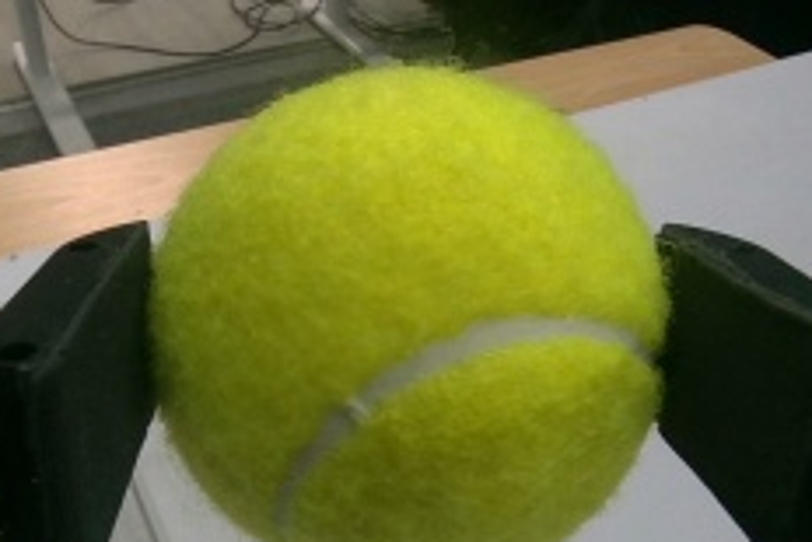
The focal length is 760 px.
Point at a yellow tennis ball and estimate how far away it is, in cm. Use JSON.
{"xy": [407, 319], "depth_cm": 6.6}
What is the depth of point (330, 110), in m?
0.075
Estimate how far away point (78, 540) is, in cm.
7.9
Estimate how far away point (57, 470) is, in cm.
7.5
